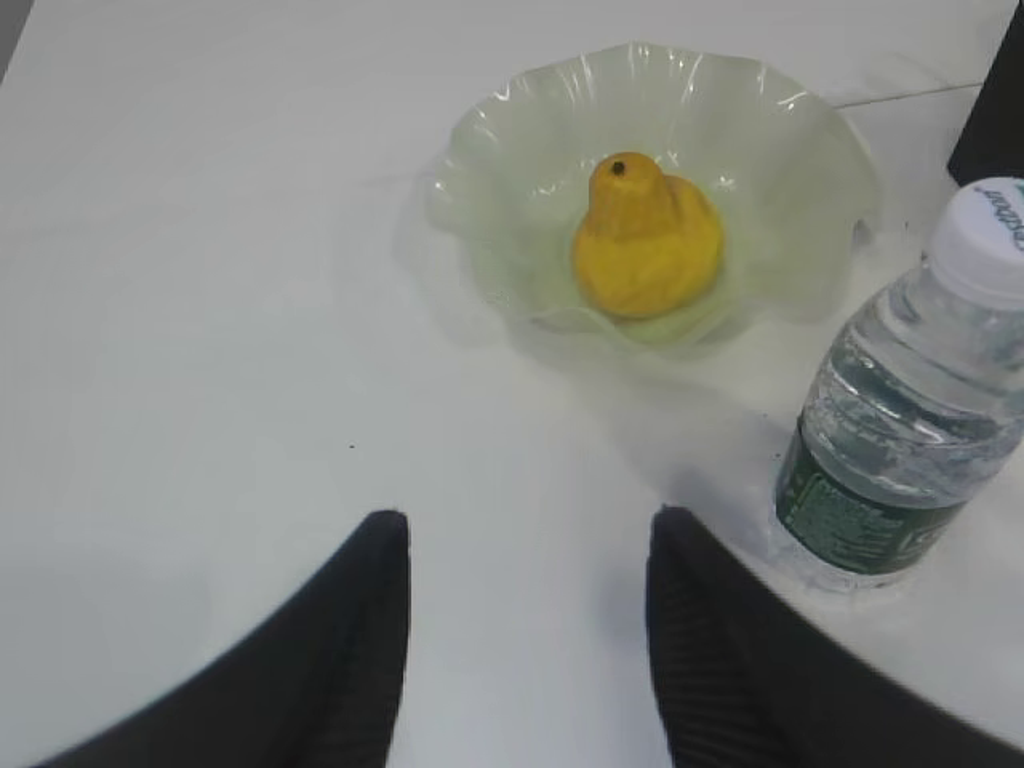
how wide is the yellow pear near 647,239, more than 10 cm? Yes or no?
no
Please estimate how far the yellow pear near 647,239 lies from the ruffled green plate near 479,146. Use cm. Round it. Just the number.
12
What's the distance to the ruffled green plate near 479,146 from the camera position (cm)? Round it. Just the number.
43
